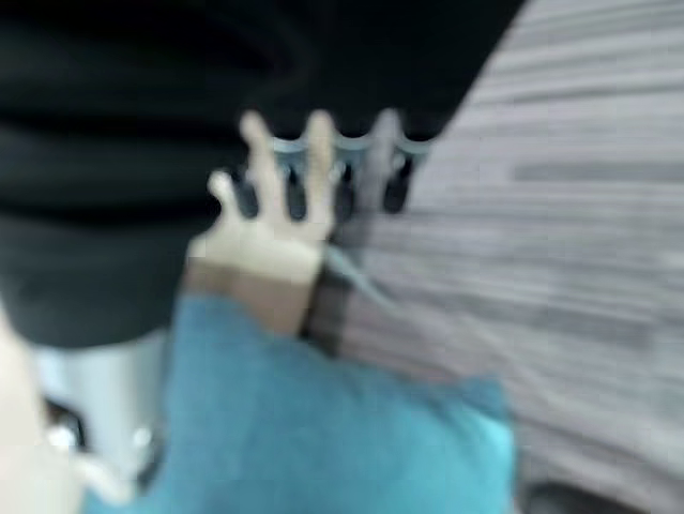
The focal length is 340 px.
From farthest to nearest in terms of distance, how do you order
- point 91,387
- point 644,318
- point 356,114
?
point 644,318
point 91,387
point 356,114

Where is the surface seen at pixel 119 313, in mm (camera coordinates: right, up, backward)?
(-95, -24, -140)

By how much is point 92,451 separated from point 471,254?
0.749 meters

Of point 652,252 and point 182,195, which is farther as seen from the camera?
point 652,252

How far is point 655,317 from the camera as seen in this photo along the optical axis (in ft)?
2.027

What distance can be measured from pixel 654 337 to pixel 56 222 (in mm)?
831

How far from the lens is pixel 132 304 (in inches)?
5.54

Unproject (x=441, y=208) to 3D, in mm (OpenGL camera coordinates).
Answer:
(238, 116, -830)

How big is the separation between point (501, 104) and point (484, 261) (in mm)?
366

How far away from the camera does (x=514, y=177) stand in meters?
0.772

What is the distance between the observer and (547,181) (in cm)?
74.2

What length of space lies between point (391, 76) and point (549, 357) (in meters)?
0.753

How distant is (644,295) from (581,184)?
0.238 m

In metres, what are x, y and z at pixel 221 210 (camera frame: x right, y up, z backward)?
(-0.046, 0.018, -0.129)

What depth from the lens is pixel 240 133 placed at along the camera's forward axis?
0.100 meters

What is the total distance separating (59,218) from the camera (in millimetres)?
93

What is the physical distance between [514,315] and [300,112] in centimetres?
74.9

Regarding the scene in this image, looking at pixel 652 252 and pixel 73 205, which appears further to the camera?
pixel 652 252

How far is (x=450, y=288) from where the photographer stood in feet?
2.587

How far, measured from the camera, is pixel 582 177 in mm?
717

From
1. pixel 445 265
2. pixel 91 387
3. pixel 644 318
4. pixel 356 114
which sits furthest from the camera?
pixel 445 265

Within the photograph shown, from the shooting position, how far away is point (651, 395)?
23.45 inches
